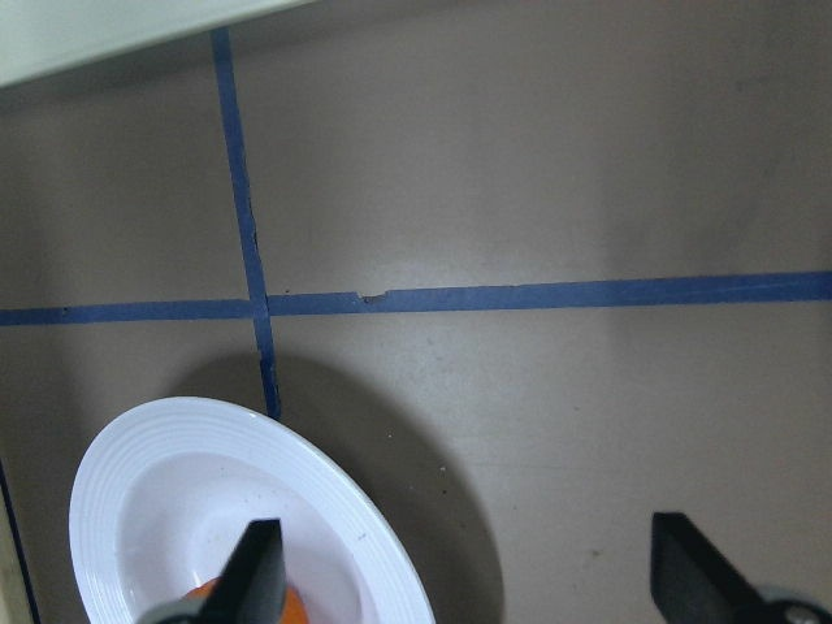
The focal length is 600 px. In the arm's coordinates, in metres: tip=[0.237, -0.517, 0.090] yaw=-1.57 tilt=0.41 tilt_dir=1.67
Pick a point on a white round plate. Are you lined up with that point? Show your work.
White round plate: pixel (174, 477)
Where the gripper would land: (541, 419)
Offset right in the picture ≈ -0.181 m
Offset up in the picture ≈ -0.044 m
Picture right, in the arm's axes = (cos(yaw), sin(yaw)) = (cos(-1.57), sin(-1.57)) = (0.001, -1.000)
Picture up, in the arm's axes = (-sin(yaw), cos(yaw)) = (1.000, 0.001)
Move = offset right × picture right + offset up × picture up = -0.181 × (0.001, -1.000) + (-0.044) × (1.000, 0.001) = (-0.044, 0.181) m
New position = tip + move = (0.237, -0.517) + (-0.044, 0.181) = (0.193, -0.336) m
Distance to move = √((-0.044)² + 0.181²) = 0.186 m
Lined up (within 0.02 m)? 0.186 ≥ 0.02, so no
